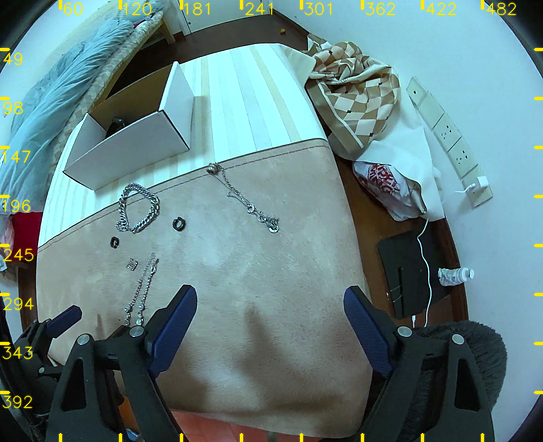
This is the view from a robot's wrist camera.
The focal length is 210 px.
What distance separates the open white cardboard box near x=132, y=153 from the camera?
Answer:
7.7 in.
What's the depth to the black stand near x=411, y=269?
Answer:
21.0 in.
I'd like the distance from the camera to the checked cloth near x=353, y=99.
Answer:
20.9 in.
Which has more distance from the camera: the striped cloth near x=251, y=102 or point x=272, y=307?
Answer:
The striped cloth near x=251, y=102.
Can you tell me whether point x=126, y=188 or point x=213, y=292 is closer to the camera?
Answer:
Point x=213, y=292.
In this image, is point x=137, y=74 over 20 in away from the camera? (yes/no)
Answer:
Yes.
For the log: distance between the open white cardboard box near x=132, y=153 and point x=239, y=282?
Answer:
7.6 in.
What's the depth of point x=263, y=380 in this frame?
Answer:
5.8 in.
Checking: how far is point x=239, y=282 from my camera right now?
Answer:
6.9 in.
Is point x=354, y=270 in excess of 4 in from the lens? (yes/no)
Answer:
Yes.
